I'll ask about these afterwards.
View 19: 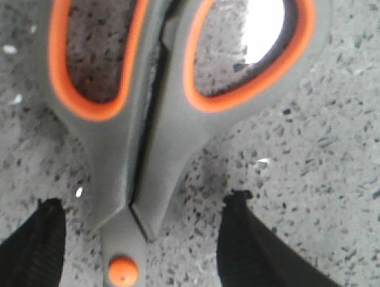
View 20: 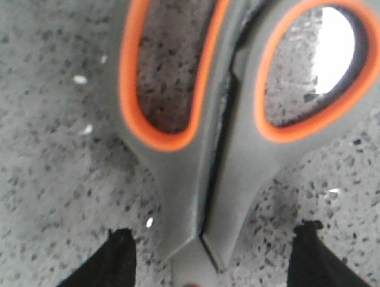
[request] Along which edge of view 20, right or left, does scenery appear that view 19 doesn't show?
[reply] Left.
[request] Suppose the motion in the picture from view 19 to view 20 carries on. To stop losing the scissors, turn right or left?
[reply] Right.
